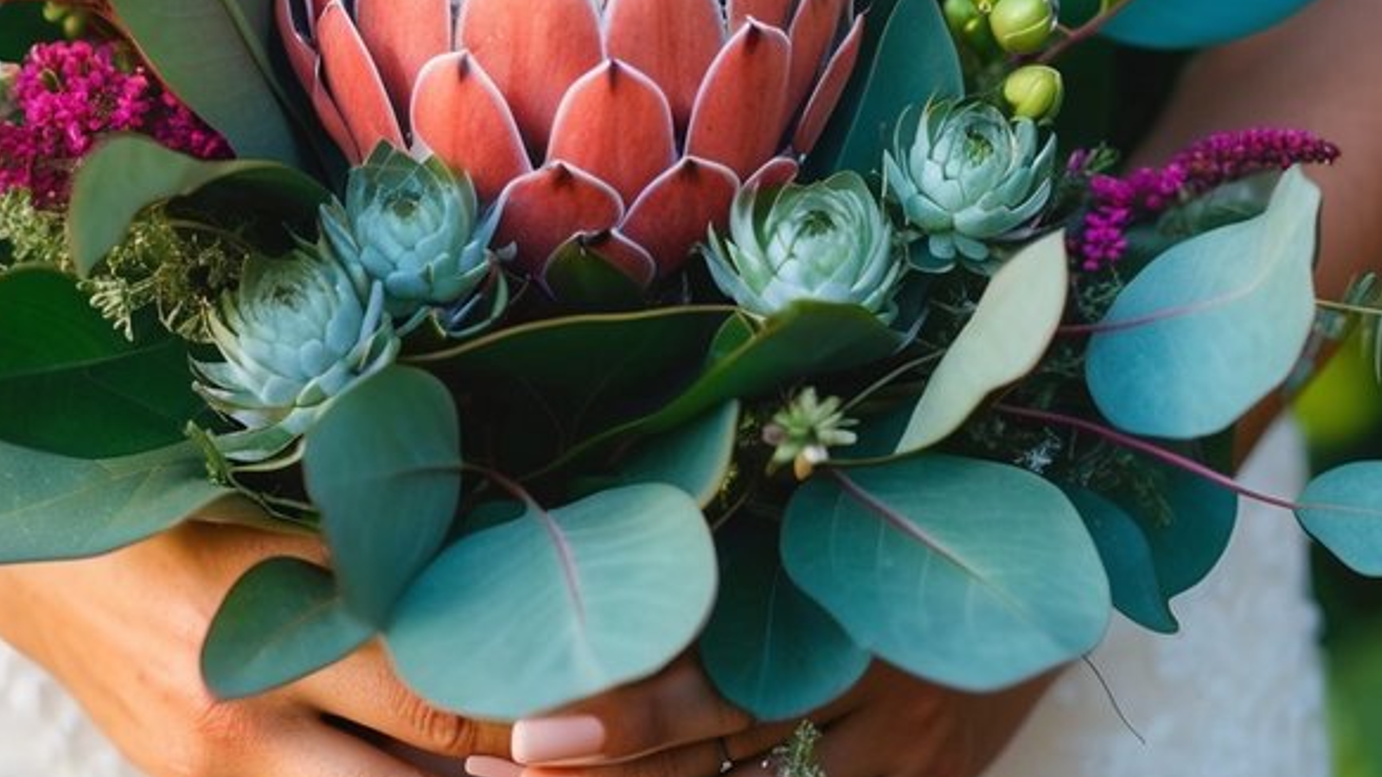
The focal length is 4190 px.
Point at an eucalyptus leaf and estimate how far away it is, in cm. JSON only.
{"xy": [949, 564], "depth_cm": 82.9}
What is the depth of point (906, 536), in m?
0.84
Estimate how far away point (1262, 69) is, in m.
1.15
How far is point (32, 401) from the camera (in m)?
0.85
